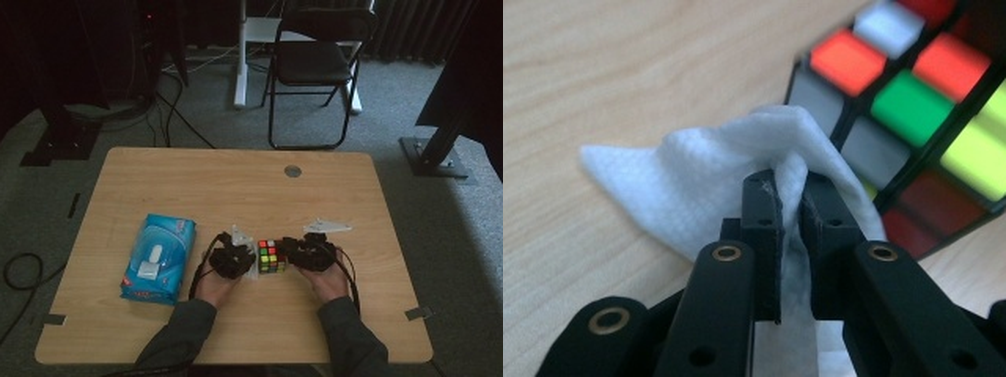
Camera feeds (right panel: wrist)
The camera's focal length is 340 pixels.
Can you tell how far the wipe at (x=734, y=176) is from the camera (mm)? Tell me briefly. The wipe at (x=734, y=176) lies at roughly 97 millimetres from the camera.
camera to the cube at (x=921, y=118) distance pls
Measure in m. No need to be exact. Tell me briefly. From the viewpoint of this photo, the cube at (x=921, y=118) is 0.08 metres away.
